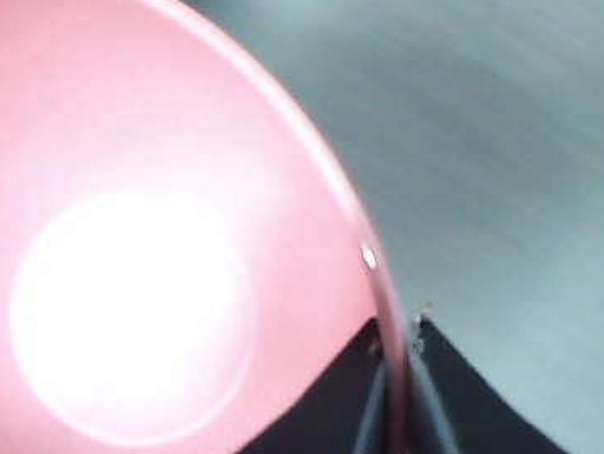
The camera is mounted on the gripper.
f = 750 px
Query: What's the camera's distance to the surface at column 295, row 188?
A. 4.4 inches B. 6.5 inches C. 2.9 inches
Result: B
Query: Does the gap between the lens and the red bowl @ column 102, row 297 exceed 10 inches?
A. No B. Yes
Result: A
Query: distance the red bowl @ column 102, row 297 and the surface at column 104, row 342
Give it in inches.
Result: 0.4 inches.
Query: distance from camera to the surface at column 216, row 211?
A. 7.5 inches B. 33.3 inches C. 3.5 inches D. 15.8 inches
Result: A
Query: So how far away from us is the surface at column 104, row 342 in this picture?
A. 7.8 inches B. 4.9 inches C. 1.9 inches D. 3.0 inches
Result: A
